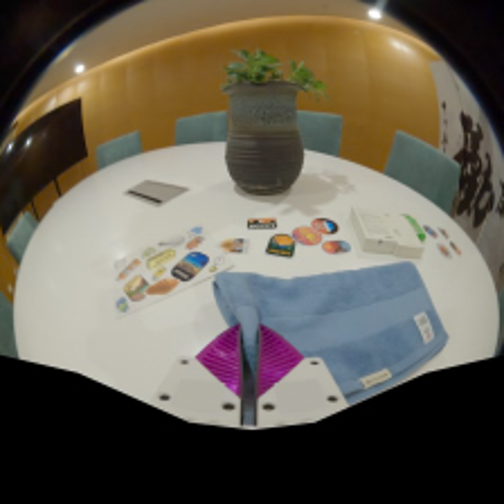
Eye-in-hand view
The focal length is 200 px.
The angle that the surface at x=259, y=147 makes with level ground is 75 deg.
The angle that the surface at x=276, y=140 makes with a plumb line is 16 deg.
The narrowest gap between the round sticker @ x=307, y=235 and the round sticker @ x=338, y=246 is 0.4 inches.
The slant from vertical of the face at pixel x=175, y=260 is 90 deg.
